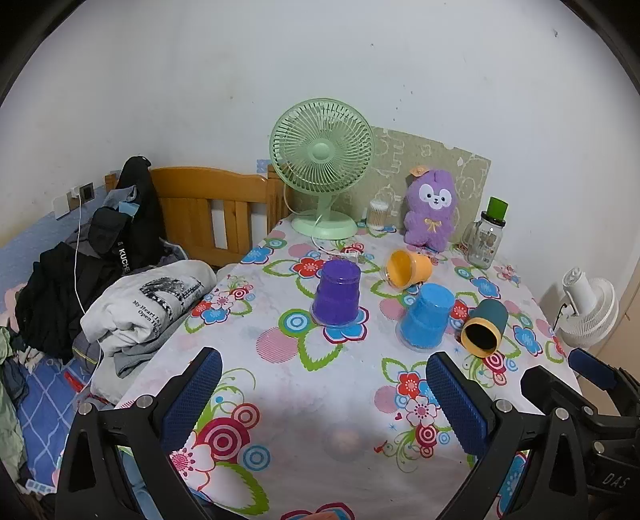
<question>In the actual world, the green desk fan at [322, 168] is how far from the point at [496, 133], in cm?</question>
<answer>about 52.8 cm</answer>
<question>The cotton-swab jar at [378, 214] vs the purple cup at [337, 292]: how much deeper into the scene is the first, in cm?</question>
<answer>about 32.8 cm</answer>
<question>what depth is the blue cup at [427, 316] at
Answer in cm.</question>
<answer>about 29.5 cm</answer>
<question>Tell me how far into the scene the flowered tablecloth at [320, 384] sits, measured from the camera. Answer in cm.</question>
<answer>about 26.8 cm</answer>
<question>So how far is the cotton-swab jar at [378, 214] from the orange cup at [408, 268], in cm?</question>
<answer>about 25.6 cm</answer>
<question>what's the real distance the green lid at [497, 208] to the point at [469, 140]
Answer in cm.</question>
<answer>about 21.6 cm</answer>
<question>Tell me which of the green desk fan at [322, 168] and the purple plush toy at [431, 208] sits nearer to the lens.</question>
<answer>the green desk fan</answer>
